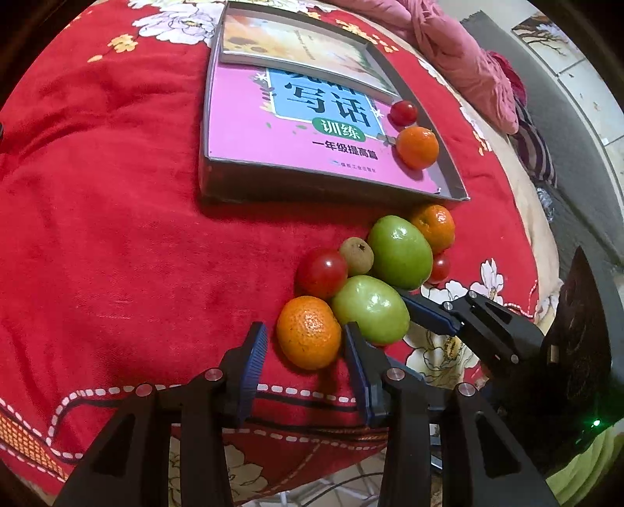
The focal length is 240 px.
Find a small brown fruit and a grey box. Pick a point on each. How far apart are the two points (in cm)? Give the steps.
Small brown fruit: pixel (357, 256), depth ≈ 13.9 cm
Grey box: pixel (242, 183), depth ≈ 11.1 cm
Offset across the image ≈ 7.1 cm
Depth offset = 13.9 - 11.1 = 2.8 cm
Distance = √(offset across the image² + depth offset²) = √(7.1² + 2.8²) = 7.6 cm
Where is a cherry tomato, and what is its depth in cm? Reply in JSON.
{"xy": [403, 113], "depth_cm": 20.3}
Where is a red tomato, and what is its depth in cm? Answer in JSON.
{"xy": [323, 273], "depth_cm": 12.2}
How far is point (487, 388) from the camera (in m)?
0.12
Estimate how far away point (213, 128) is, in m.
0.13
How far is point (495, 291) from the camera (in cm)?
22.4
